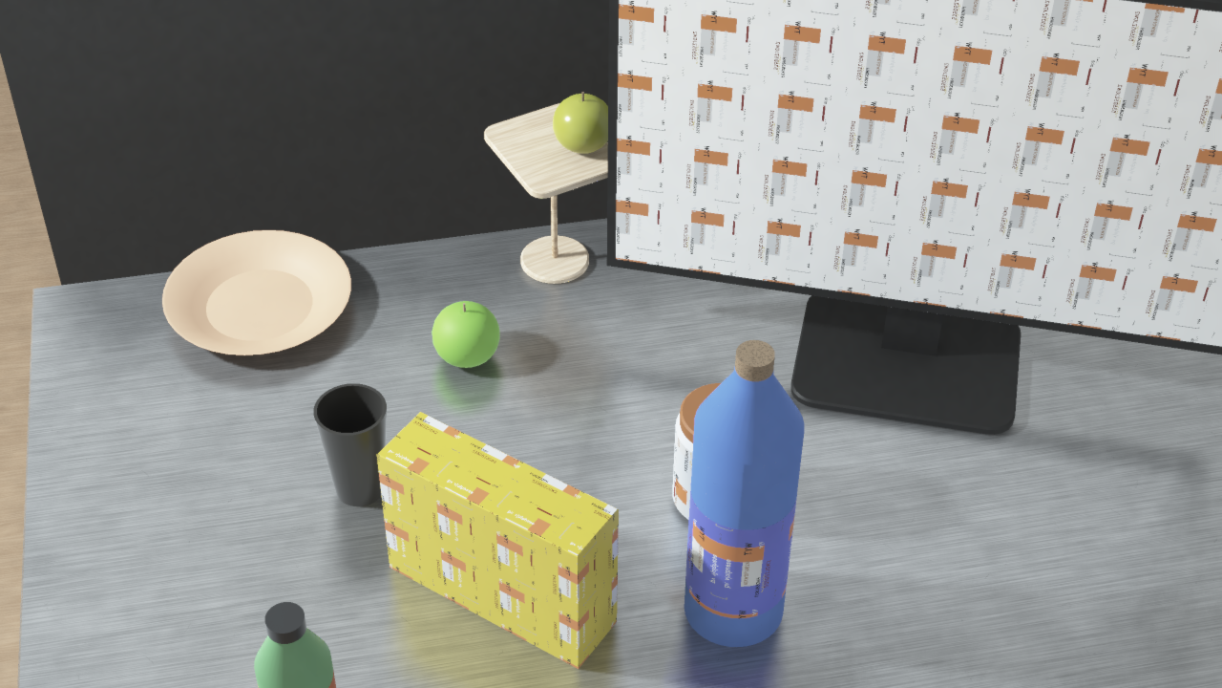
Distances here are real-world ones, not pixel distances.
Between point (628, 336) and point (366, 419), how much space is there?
0.31 metres

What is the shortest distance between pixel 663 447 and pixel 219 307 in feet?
1.62

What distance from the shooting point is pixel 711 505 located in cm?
148.7

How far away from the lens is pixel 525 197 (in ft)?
7.44

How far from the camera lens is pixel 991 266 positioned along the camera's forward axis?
1746 mm

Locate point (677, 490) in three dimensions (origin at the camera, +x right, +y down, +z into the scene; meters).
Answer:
(0.061, 0.135, 1.691)

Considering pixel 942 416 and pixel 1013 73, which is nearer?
pixel 1013 73

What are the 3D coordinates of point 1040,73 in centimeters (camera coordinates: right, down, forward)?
(37.1, -23.4, 159.1)

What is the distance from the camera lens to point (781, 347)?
6.146ft

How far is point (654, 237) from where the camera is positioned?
5.935 feet

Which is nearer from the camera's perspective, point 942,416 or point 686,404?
point 686,404

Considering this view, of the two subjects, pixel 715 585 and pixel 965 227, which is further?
pixel 965 227

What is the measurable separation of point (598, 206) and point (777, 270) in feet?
1.76

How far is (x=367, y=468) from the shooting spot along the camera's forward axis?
65.93 inches

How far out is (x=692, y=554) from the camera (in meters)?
1.55

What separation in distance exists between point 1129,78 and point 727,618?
576 millimetres

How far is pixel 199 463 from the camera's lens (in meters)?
1.75
